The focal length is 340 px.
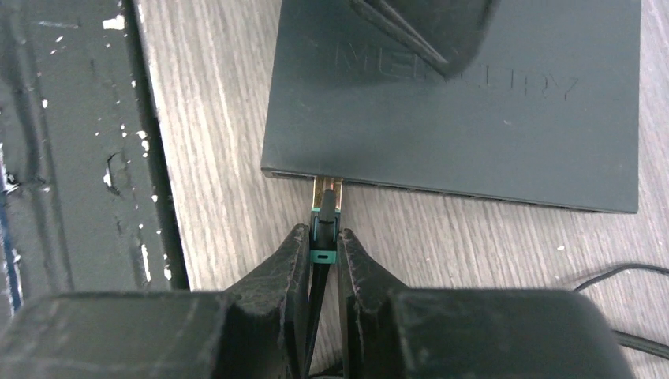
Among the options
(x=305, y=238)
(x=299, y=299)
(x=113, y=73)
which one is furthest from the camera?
(x=113, y=73)

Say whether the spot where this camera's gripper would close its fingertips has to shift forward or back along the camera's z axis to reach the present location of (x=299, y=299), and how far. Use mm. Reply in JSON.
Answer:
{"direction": "back", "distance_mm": 58}

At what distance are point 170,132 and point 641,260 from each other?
0.233 metres

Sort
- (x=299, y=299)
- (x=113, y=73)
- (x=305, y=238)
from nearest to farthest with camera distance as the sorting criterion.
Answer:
(x=299, y=299) < (x=305, y=238) < (x=113, y=73)

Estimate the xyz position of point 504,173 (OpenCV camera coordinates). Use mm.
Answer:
(70, -8, 137)

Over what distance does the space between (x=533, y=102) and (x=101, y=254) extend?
0.624 ft

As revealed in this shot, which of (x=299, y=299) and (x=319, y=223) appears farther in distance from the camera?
(x=319, y=223)

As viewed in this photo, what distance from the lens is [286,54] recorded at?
0.436 ft

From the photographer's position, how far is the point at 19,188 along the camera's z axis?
14.0 centimetres

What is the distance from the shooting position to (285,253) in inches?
4.23

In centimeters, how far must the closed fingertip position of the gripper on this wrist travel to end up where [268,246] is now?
2.5

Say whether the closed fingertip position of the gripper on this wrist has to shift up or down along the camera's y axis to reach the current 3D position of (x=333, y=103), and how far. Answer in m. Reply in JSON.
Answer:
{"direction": "up", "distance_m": 0.053}

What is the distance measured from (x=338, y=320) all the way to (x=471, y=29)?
12.4cm

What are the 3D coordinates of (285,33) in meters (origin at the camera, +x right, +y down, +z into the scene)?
(-0.017, -0.063, 0.134)

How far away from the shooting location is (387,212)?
15.6 centimetres

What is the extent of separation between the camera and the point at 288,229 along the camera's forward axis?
0.496 ft

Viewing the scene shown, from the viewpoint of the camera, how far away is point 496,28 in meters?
0.141

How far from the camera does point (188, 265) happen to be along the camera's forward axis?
14.5 cm

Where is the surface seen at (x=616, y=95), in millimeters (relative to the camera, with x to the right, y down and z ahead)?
(120, -41, 141)

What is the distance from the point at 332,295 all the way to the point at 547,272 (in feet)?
0.340

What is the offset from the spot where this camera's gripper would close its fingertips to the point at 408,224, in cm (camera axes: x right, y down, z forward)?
(3.9, -0.4, 0.7)

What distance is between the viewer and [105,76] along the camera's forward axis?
5.85 inches

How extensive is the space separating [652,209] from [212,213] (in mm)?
215

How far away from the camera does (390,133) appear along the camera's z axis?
5.28 inches

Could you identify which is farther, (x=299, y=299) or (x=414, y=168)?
(x=414, y=168)

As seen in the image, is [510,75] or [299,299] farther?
[510,75]

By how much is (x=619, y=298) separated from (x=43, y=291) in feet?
0.851
